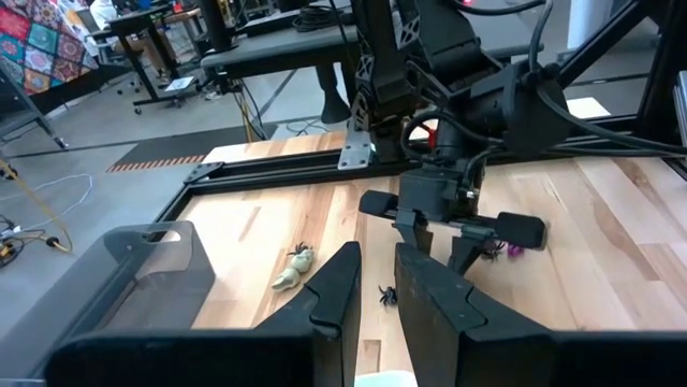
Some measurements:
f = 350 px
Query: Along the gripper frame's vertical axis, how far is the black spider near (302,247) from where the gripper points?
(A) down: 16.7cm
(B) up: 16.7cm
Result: (A)
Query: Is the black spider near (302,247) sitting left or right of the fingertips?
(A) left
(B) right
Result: (A)
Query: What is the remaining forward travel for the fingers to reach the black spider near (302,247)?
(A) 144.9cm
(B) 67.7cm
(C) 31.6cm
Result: (C)
